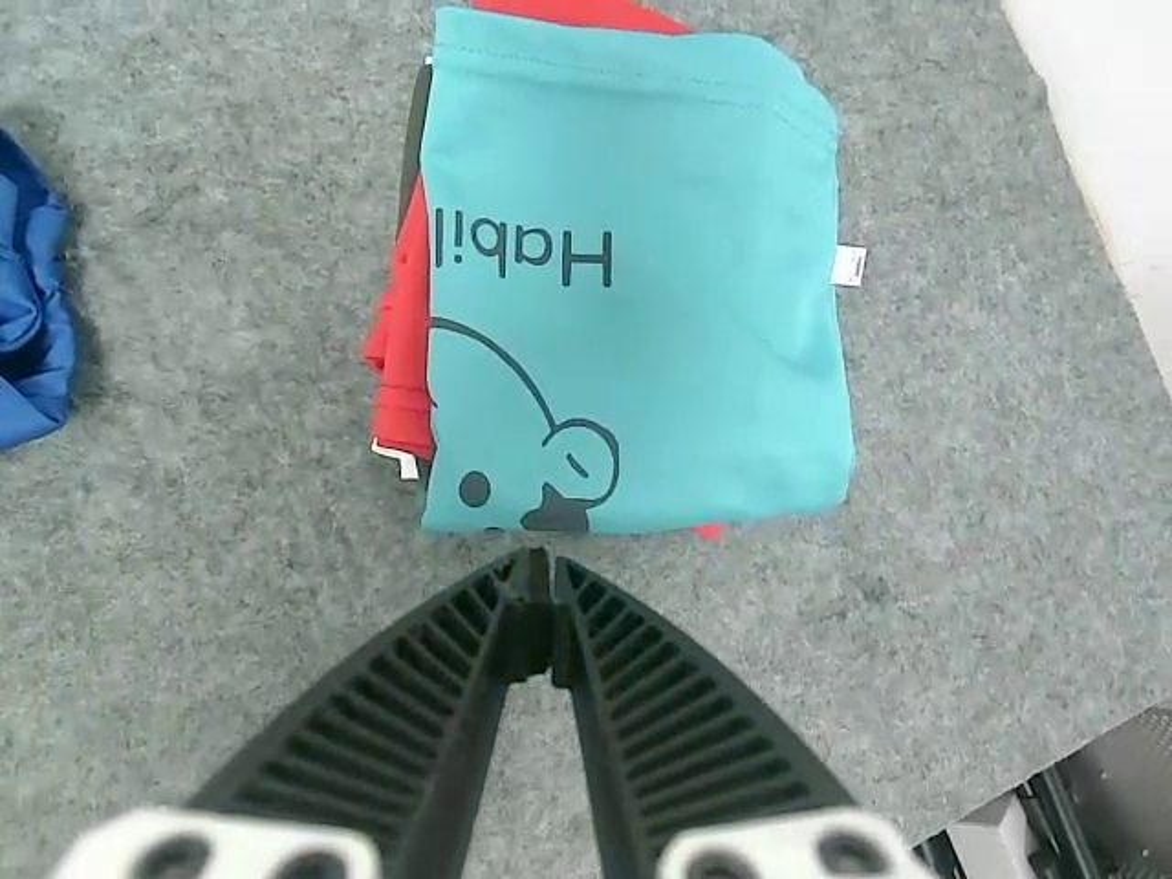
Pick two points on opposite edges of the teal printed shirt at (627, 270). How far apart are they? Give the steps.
True span ≈ 13.7 cm
Opposite edges: (433, 271), (831, 269)
Span in pixels = √((831 − 433)² + (271 − 269)²) = 398 px
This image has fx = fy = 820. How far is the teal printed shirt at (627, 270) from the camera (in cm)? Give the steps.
Depth = focal length × true span / span in pixels = 820 × 13.7 / 398 = 28.2 cm
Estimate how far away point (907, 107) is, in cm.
40.0
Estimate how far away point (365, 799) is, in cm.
8.2
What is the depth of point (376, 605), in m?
0.304
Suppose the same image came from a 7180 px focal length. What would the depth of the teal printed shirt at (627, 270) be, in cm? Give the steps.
Depth = focal length × true span / span in pixels = 7180 × 13.7 / 398 = 247.2 cm
